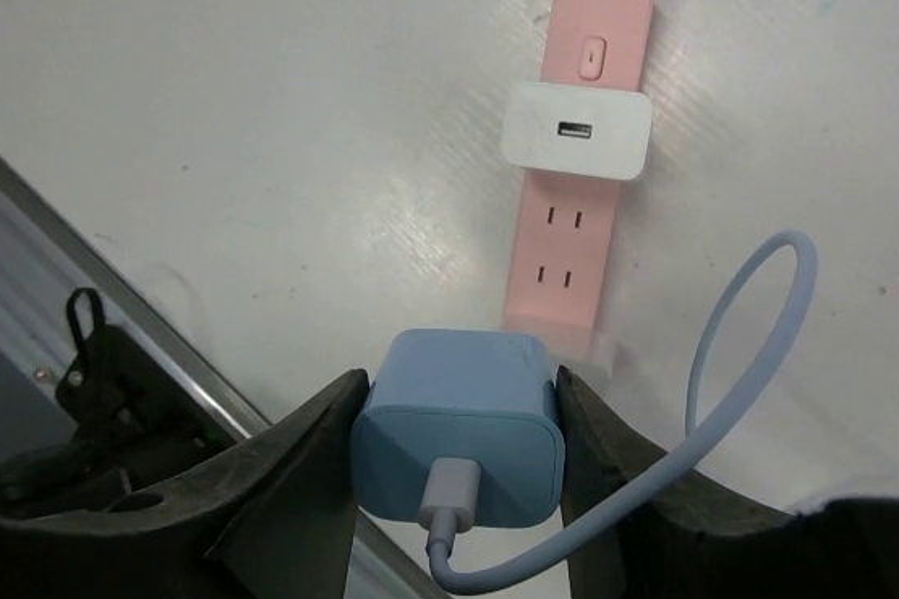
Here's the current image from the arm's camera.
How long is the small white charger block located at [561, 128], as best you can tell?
Somewhere around 2.1 in.
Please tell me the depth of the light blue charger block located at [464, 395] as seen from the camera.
Approximately 5.1 in.
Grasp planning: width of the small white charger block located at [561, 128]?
Maybe 1.2 in.
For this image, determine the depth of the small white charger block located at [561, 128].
Depth: 9.3 in.
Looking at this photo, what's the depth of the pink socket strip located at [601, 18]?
Its depth is about 10.9 in.
